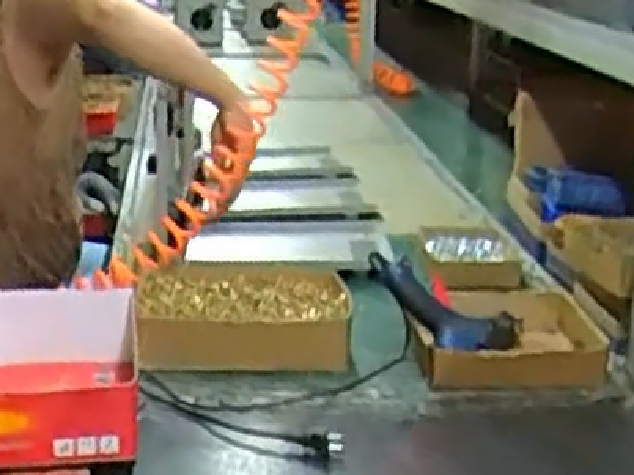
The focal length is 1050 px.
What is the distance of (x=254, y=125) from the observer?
1.654 m

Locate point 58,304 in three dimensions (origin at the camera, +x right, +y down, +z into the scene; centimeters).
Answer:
(-31.8, 8.2, 128.8)

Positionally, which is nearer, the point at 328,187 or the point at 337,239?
the point at 337,239

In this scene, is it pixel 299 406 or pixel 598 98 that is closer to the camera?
pixel 299 406

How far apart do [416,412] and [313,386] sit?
139 mm

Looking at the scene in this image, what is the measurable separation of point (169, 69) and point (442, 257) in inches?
21.38

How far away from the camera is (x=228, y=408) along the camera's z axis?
1227 millimetres

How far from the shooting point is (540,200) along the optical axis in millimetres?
1908

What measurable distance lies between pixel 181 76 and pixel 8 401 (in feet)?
2.338

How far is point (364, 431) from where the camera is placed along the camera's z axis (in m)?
1.179

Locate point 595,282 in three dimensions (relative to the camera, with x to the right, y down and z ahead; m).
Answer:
(0.399, 0.064, 1.538)

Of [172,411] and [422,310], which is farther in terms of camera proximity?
[422,310]

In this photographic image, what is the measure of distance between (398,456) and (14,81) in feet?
3.607

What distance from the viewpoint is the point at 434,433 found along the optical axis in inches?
46.87

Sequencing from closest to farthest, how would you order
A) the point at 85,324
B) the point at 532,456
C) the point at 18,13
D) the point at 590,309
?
the point at 532,456 < the point at 85,324 < the point at 590,309 < the point at 18,13

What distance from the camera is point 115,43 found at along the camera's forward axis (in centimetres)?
164.1

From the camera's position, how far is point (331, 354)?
133.9cm

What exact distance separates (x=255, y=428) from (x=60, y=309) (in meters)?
0.297

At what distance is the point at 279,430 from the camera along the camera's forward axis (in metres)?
1.168

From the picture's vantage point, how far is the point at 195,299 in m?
1.390

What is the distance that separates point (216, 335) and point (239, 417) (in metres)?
0.150

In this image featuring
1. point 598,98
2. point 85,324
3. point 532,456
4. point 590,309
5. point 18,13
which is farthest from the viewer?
point 598,98

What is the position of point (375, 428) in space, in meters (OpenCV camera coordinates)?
(0.064, 0.213, 1.192)
